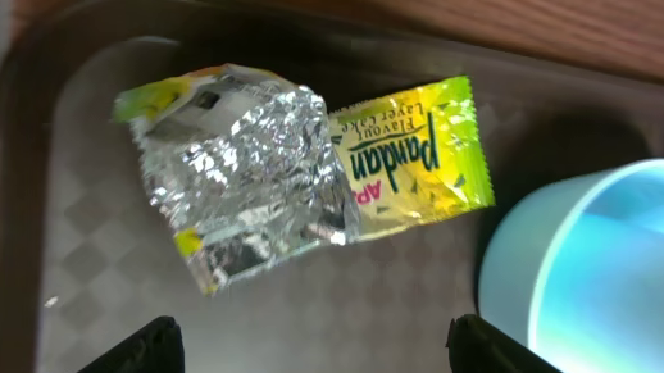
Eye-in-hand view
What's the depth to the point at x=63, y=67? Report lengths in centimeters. 13.6 centimeters from the camera.
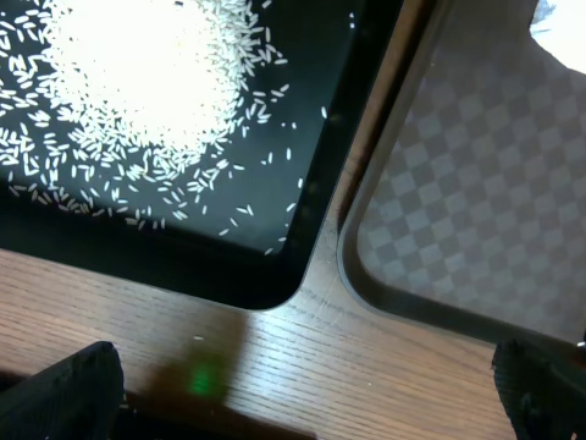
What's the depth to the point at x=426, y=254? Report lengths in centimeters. 24.3 centimeters from the camera.
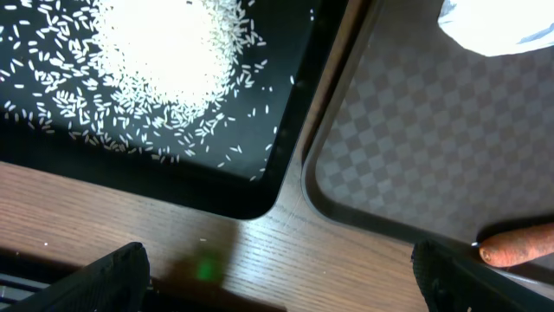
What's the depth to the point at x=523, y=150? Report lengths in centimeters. 24.5 centimeters from the camera.
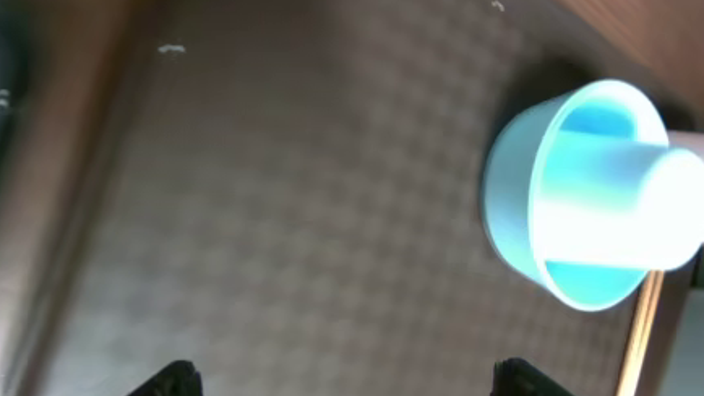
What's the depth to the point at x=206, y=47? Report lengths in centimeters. 21.1 centimeters from the camera.
